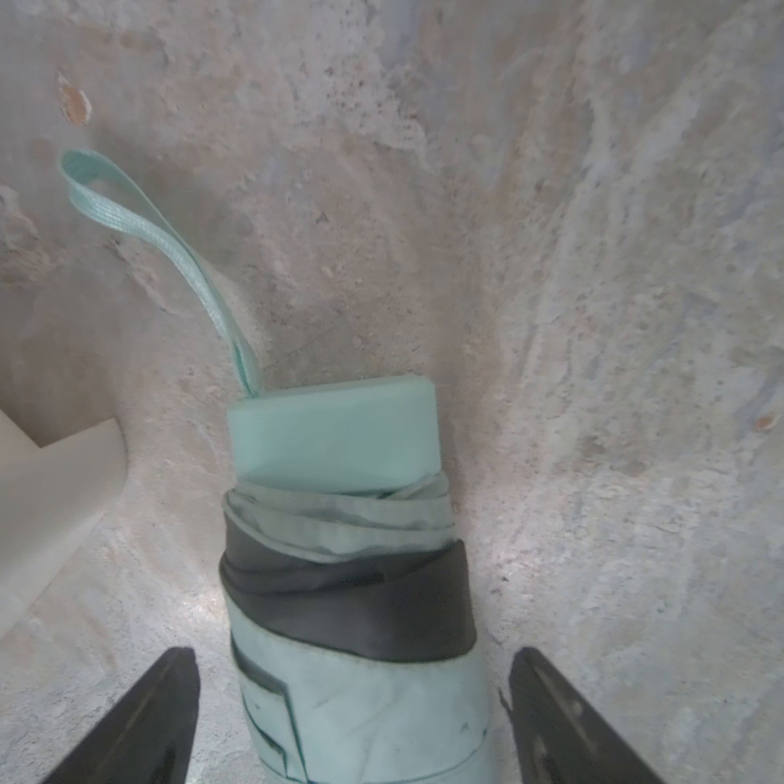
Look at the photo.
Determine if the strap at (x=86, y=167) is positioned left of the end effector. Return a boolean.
True
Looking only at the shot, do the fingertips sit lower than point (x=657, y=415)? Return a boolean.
True
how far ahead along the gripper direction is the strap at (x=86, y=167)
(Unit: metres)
About 0.074 m
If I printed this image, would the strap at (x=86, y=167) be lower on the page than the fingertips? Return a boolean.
False
